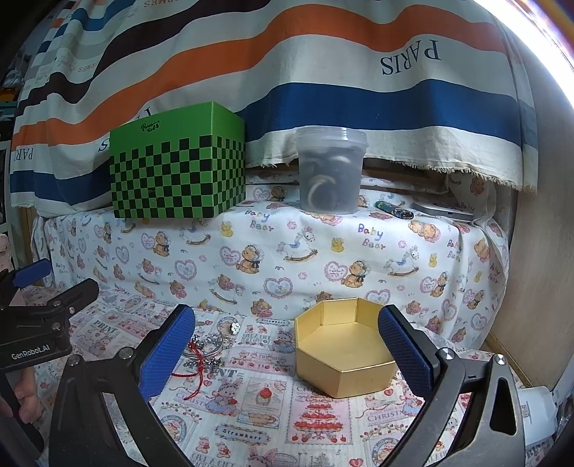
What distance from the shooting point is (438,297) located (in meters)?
0.25

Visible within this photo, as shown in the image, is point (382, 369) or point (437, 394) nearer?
point (437, 394)

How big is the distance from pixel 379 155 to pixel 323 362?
0.29 m

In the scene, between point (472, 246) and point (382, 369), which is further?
point (472, 246)

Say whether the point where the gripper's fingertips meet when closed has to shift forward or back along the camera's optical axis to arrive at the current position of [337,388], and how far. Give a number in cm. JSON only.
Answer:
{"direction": "forward", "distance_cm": 2.6}

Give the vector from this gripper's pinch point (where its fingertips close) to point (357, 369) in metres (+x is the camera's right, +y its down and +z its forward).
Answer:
(0.056, 0.066, 0.020)

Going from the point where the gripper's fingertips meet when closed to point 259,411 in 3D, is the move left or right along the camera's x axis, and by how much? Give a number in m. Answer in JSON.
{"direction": "left", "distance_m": 0.025}

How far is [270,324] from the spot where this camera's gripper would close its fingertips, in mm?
160

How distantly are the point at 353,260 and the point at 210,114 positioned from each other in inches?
9.16

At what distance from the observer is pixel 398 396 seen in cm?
14.8

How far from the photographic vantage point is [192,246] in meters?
0.27

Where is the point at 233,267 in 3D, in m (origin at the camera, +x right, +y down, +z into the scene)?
(-0.067, 0.031, 0.270)

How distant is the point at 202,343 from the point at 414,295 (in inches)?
10.99

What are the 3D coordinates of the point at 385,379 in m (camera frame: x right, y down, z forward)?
(0.088, 0.123, 0.155)

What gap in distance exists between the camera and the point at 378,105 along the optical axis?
0.27 metres

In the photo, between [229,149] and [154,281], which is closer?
[229,149]

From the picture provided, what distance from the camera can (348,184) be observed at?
0.25m

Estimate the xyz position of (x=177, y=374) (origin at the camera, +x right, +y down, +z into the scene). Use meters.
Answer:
(-0.114, 0.136, 0.177)

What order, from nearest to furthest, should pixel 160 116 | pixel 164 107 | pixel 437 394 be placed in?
pixel 437 394
pixel 160 116
pixel 164 107

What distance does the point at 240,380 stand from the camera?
0.594ft

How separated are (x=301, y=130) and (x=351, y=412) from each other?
29.8 cm

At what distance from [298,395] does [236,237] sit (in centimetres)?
18.6

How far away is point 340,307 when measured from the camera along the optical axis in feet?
0.87

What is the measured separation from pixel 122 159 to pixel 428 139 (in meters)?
0.39

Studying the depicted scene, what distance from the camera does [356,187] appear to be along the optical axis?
25.3 cm

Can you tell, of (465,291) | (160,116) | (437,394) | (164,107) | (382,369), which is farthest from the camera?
(164,107)

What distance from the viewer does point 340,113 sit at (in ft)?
0.90
